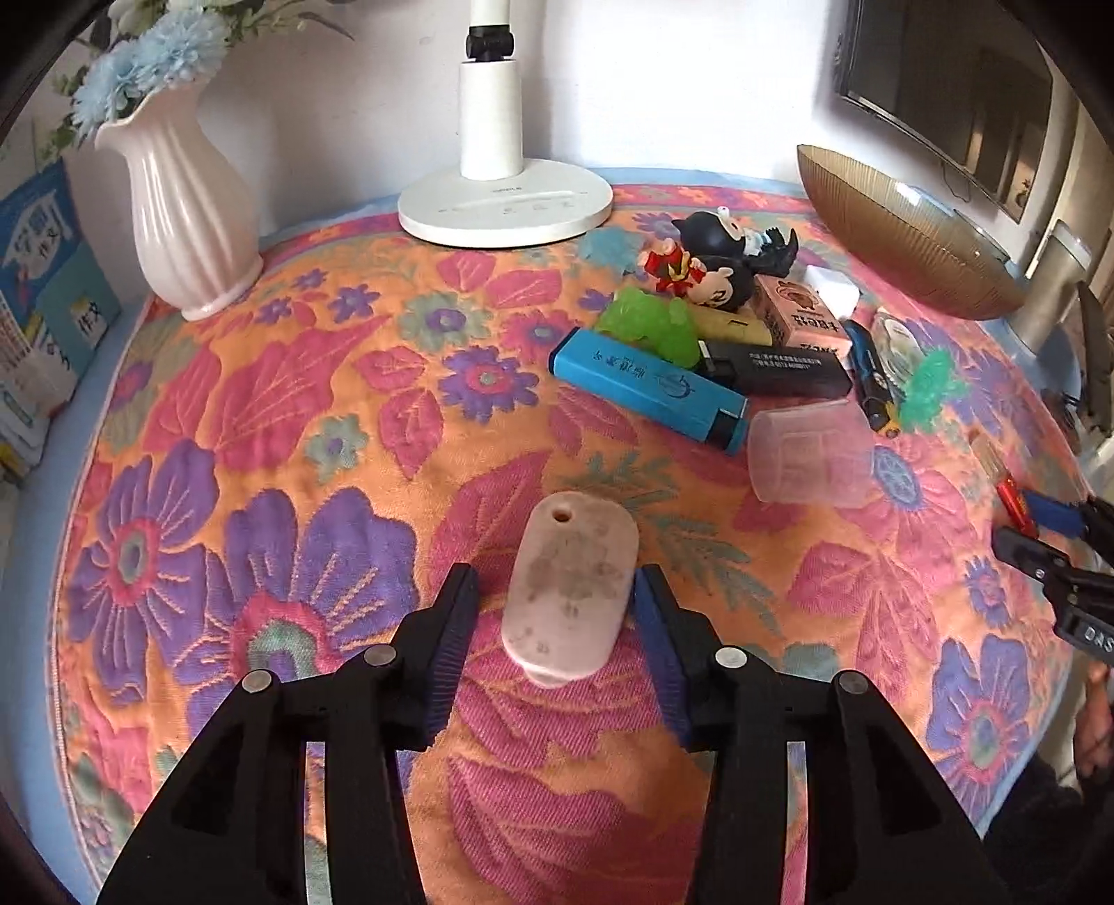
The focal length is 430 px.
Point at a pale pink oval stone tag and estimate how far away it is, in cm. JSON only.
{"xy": [571, 589], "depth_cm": 11.3}
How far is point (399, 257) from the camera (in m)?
0.229
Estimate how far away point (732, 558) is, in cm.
13.1
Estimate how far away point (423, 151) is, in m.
0.302
